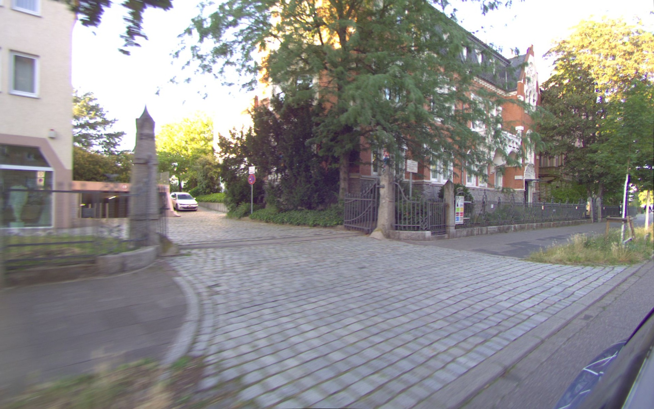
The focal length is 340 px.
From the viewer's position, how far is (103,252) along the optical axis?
19.0 ft

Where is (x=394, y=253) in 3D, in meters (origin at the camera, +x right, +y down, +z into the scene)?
(1.75, 1.24, 8.26)

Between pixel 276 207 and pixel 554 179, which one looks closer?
pixel 276 207

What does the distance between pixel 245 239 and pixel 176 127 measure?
158ft

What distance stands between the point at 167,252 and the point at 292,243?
121 inches

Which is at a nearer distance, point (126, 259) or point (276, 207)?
point (126, 259)

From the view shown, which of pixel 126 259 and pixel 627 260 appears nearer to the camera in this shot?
pixel 126 259

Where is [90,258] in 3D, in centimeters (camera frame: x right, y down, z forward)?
(-363, 87, 529)

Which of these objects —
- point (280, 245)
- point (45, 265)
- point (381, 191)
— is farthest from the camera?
point (381, 191)

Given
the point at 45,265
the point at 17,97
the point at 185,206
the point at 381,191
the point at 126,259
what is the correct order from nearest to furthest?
the point at 45,265 → the point at 126,259 → the point at 381,191 → the point at 17,97 → the point at 185,206

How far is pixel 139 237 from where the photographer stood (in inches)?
231

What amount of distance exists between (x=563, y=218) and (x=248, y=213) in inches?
753

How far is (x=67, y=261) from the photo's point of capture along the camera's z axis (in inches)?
203

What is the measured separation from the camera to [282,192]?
57.3 ft

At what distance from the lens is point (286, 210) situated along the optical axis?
17.5m

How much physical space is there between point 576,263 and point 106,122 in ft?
151

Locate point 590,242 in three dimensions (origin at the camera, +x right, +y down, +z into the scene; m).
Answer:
(8.68, 1.30, 10.96)

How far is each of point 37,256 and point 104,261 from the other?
2.71 feet

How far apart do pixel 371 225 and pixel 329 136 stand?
15.9ft

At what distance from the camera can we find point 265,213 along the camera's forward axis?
57.9 feet

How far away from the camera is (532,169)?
99.8 feet

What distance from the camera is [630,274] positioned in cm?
716

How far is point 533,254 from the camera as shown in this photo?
9024mm
